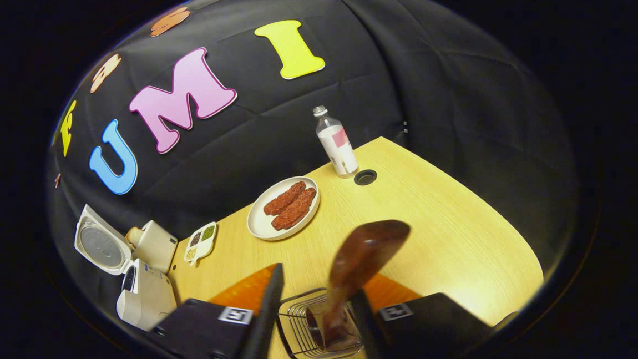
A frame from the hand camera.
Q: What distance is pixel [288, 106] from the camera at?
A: 52.8 cm.
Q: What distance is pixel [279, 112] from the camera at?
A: 52.8 cm.
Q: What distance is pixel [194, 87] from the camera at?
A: 38.9 cm.
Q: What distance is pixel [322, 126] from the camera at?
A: 36.8 cm.
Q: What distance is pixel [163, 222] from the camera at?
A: 53.0 cm.
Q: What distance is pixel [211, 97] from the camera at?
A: 43.0 cm.
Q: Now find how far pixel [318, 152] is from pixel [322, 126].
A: It's about 26.1 cm.
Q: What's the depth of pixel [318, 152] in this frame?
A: Around 62.8 cm.
